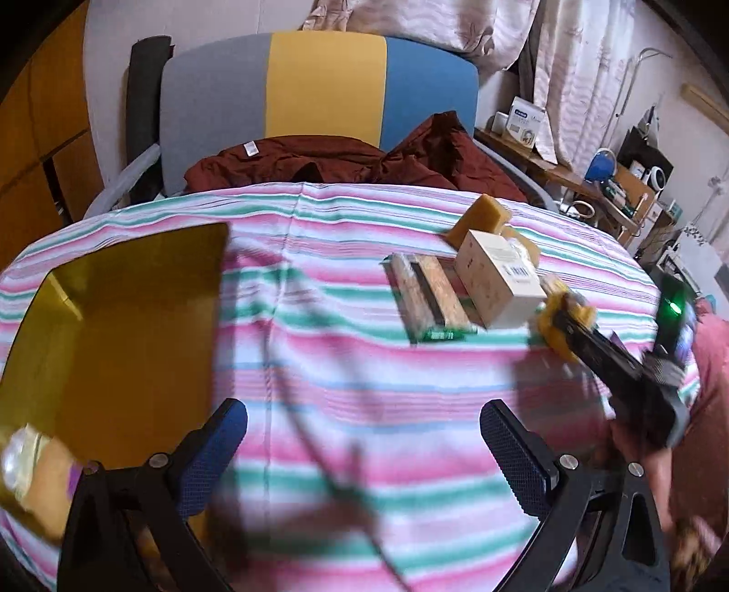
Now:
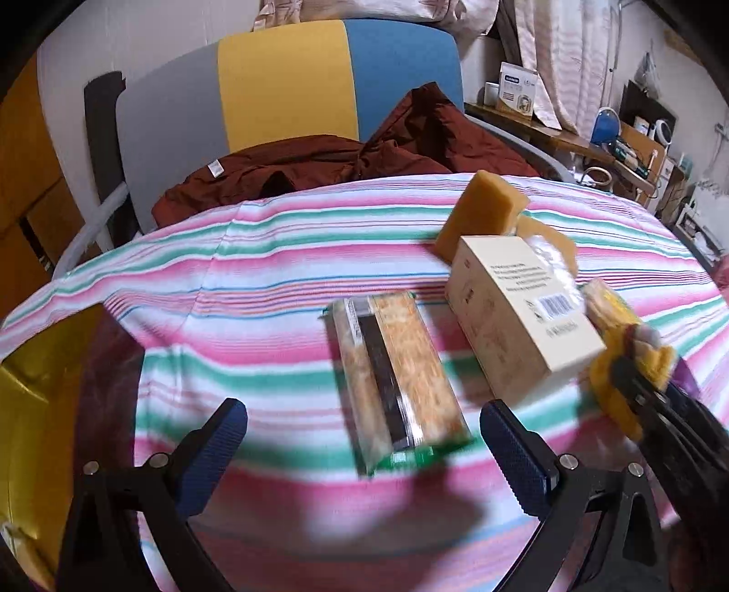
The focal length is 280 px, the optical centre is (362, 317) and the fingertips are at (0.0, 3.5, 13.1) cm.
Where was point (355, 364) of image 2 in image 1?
[409, 285]
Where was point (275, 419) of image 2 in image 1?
[356, 311]
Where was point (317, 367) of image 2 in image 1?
[381, 288]
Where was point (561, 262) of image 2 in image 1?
[526, 255]
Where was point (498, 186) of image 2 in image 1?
[493, 204]
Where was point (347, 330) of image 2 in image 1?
[404, 268]
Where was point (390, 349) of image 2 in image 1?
[428, 280]
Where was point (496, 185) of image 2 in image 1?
[492, 203]
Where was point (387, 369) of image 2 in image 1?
[428, 288]
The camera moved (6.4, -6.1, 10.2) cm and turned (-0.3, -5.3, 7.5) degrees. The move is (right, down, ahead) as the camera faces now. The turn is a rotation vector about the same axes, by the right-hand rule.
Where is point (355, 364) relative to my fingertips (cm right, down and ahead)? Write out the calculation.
In image 1: (409, 285)
Lens distortion: small
Corrected for the turn = (409, 285) rotated by (0.3, 5.3, -7.5) degrees = (431, 275)
Shift in y = 275 - 364 = -89 px
Pixels from centre = 275 - 317 = -42 px
Depth = (focal length * move down - pixels from centre * move ahead) / shift = (280 * (-6.1) - (-42) * 10.2) / (-89) = (-1708 - (-428.4)) / (-89) = -1279.6 / (-89) = 14.4 cm
Right of the camera = (x - centre x) * depth / focal length = (355 - 362) * 14.4 / 280 = -0.4 cm
Down from the camera = (y - centre y) * depth / focal length = (364 - 317) * 14.4 / 280 = 2.4 cm
From the fingertips = (right, down, depth) - fingertips = (-0.4, 2.4, 14.4) - (0.0, 3.5, 13.1) = (-0.4, -1.1, 1.3) cm
Between the fingers? no
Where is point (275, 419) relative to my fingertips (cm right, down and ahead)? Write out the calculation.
In image 1: (356, 311)
Lens distortion: too large to triangulate
Depth by eye: about 13.9 cm
Right of the camera: about -4.7 cm
Down from the camera: about 5.5 cm
From the fingertips = (right, down, depth) - fingertips = (-4.7, 5.5, 13.9) - (0.0, 3.5, 13.1) = (-4.7, 2.0, 0.8) cm
Between the fingers? no
